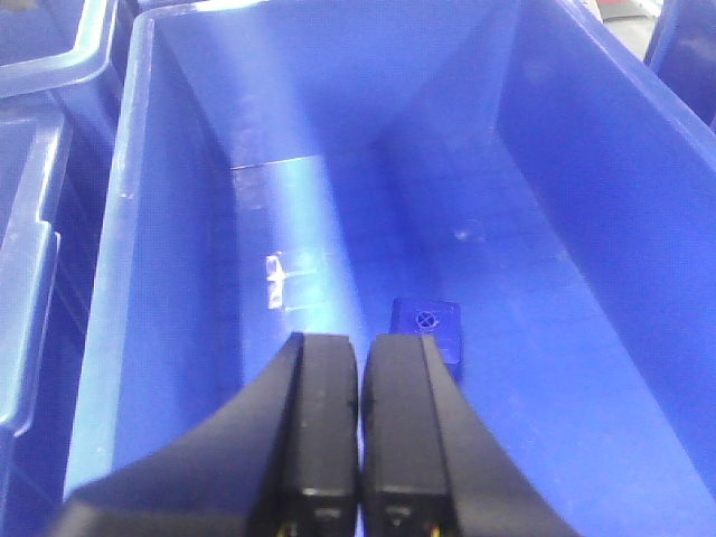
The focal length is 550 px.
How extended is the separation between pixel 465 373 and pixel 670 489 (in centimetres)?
14.2

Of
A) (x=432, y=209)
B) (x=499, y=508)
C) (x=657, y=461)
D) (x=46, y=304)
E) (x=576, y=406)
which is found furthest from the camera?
(x=432, y=209)

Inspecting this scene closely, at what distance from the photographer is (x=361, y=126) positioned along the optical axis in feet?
1.822

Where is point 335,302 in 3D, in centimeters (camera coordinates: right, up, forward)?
(-0.6, -4.9, 45.7)

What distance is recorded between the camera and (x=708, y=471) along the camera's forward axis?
1.115ft

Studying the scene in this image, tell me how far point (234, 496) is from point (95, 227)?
14.76 inches

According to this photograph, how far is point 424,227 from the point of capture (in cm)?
50.3

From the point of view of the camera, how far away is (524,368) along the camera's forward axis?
406 millimetres

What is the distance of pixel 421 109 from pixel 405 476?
51.0cm

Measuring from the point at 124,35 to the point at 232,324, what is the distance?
0.246 metres

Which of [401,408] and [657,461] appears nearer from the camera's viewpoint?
[401,408]

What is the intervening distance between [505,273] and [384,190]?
0.143 meters

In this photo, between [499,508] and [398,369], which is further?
[398,369]

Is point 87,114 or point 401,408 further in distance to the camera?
point 87,114

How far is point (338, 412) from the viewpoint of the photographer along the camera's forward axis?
0.307 feet

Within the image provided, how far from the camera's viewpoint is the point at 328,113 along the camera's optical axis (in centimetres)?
53.9

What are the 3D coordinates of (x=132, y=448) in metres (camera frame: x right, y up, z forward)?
(-0.090, -0.088, 0.240)

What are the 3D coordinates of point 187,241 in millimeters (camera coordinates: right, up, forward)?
(-112, 2, 398)

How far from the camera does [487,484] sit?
70mm

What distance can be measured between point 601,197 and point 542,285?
0.274ft

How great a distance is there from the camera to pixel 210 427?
80mm

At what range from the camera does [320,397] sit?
0.098 meters

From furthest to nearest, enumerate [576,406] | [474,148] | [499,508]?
[474,148] > [576,406] > [499,508]
